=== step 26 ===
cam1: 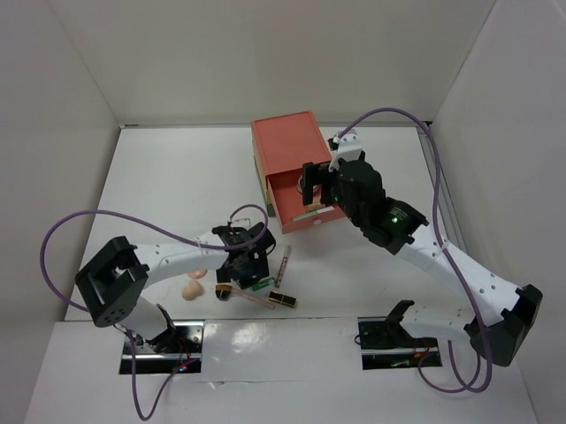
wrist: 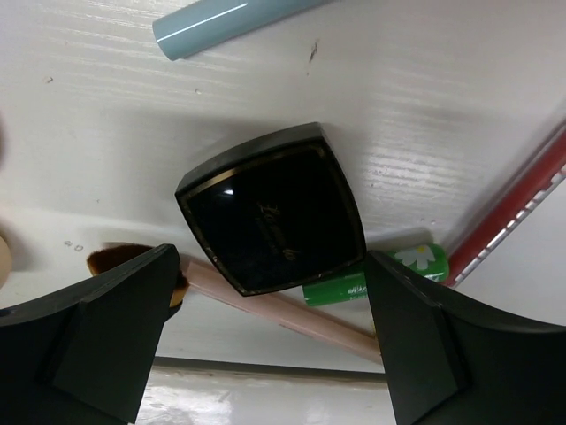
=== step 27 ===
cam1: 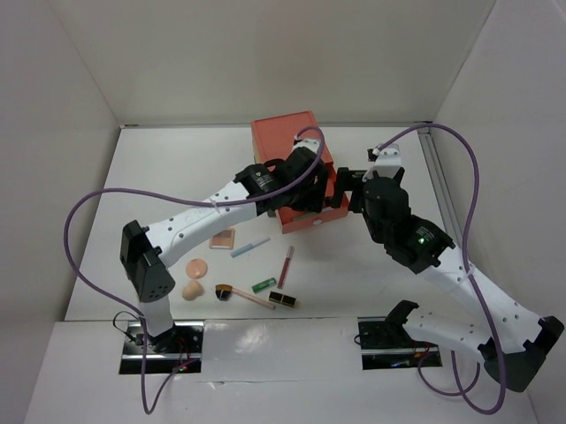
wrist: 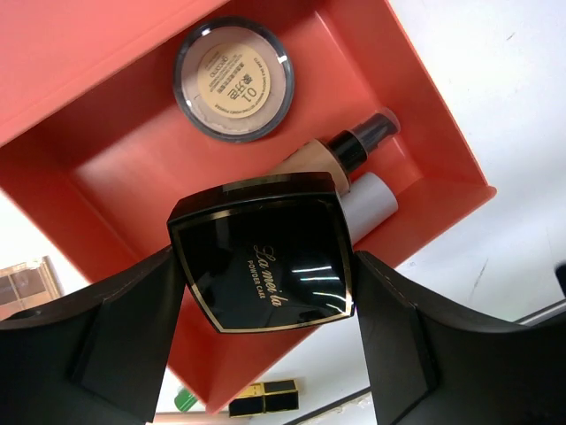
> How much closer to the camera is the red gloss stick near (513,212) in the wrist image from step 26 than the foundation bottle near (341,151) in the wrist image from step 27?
46 mm
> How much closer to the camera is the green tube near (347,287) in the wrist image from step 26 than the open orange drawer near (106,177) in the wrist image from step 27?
33 mm
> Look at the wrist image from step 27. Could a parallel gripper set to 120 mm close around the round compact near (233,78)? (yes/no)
Yes
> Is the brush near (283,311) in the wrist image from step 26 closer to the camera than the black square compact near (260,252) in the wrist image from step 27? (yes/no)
No
